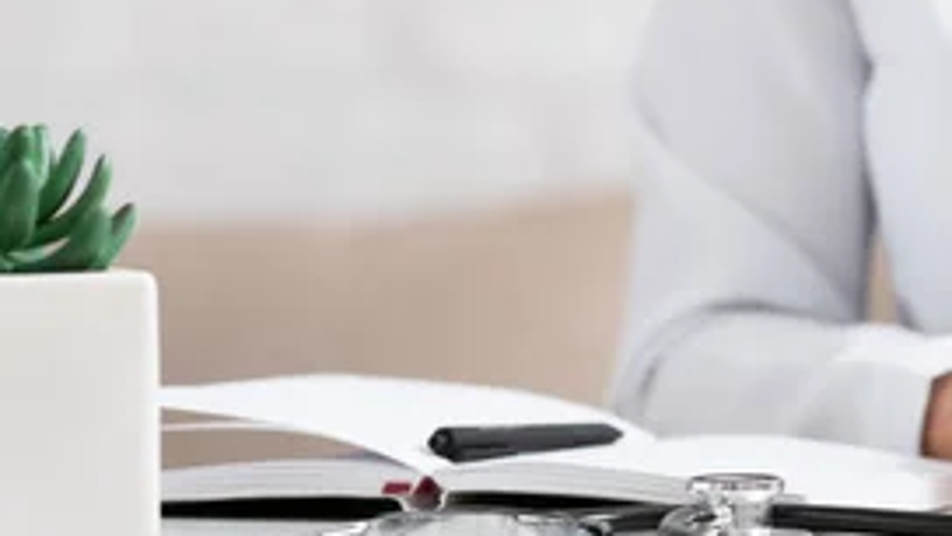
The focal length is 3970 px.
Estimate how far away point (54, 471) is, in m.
1.02
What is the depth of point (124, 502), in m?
1.02
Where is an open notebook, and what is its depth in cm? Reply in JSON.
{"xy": [554, 474], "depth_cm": 115.3}
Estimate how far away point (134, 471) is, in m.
1.02
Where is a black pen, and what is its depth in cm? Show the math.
Position in the image: (519, 439)
Edge pixels: (432, 446), (621, 432)
Apparent size = sqrt((621 - 432)^2 + (446 - 432)^2) = 190 px
Physical size: about 5.7 cm
Depth = focal length * physical size / apparent size = 3970 * 5.7 / 190 = 119.1 cm
